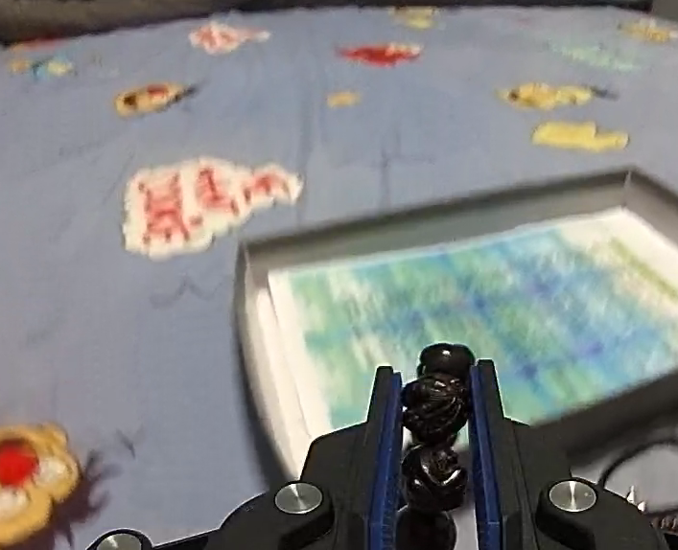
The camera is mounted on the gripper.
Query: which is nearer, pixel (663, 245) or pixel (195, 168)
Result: pixel (663, 245)
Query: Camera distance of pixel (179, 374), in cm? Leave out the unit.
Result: 31.1
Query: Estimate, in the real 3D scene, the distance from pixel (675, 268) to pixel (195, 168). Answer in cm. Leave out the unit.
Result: 40.4
